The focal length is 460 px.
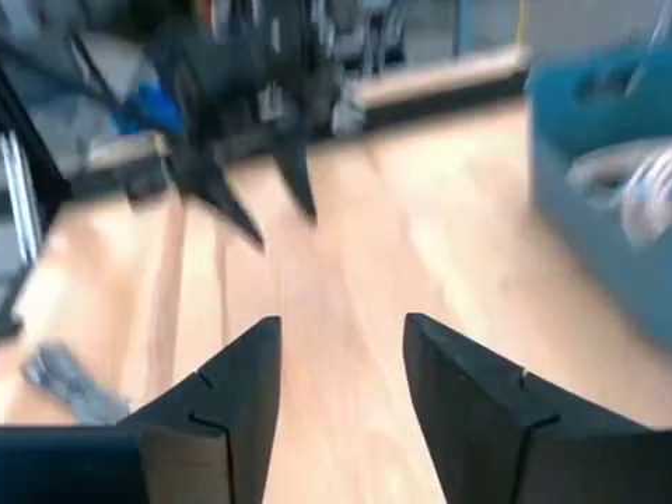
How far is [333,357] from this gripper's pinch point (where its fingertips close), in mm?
260

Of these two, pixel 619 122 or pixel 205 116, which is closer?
pixel 205 116

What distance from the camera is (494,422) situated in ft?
0.220

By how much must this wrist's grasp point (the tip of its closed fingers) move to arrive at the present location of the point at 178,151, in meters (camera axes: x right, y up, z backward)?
(-0.110, 0.088, -0.193)

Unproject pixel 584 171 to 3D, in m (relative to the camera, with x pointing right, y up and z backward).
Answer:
(0.213, 0.069, -0.408)

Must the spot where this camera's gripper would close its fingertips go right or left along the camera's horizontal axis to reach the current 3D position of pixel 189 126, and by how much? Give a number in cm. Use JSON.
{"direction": "left", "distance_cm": 10.3}

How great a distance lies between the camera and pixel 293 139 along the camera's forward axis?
1.071 ft

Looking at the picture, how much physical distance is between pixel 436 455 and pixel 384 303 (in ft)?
1.026

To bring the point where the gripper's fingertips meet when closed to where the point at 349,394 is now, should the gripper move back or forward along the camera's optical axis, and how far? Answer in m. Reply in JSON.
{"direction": "forward", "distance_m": 0.223}

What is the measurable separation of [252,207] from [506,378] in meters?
0.497

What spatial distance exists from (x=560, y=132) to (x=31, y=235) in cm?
61.3

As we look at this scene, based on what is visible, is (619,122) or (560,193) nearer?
(560,193)

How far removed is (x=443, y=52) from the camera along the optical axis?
282.4 centimetres

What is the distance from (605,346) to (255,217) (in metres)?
0.363

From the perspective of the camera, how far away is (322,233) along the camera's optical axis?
1.606 feet

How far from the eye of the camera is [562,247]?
42.0cm

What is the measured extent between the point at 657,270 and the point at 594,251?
0.071 meters

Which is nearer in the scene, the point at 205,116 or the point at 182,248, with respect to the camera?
the point at 205,116

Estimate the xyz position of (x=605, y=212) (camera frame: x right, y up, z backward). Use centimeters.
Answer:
(19.3, 2.9, -34.1)

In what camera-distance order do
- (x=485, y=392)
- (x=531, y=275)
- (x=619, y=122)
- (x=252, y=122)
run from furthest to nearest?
(x=619, y=122)
(x=531, y=275)
(x=252, y=122)
(x=485, y=392)

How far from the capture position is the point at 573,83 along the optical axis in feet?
1.453

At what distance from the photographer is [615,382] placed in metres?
0.313

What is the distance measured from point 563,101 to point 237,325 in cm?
37.4

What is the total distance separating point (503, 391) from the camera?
2.71 inches

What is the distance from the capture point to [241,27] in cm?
28.1

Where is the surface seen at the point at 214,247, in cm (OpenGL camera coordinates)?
(-13.7, 0.5, -49.7)

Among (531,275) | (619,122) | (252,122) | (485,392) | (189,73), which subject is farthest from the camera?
(619,122)
